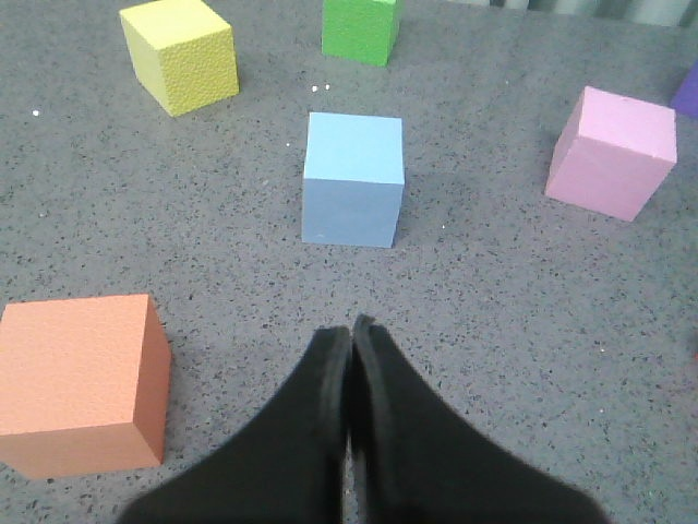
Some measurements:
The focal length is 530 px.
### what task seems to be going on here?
probably picking up or sorting colored cubes

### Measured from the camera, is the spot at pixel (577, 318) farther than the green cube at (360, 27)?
No.

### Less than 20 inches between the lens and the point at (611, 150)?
Yes.

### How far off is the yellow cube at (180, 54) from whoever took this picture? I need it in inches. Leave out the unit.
15.1

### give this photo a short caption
colorful cubes spread out on a speckled dark grey surface.

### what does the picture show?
several cubes in different colors sit on a speckled grey surface, with a dark, blurry pointed shape at the bottom that looks like part of the gripper.

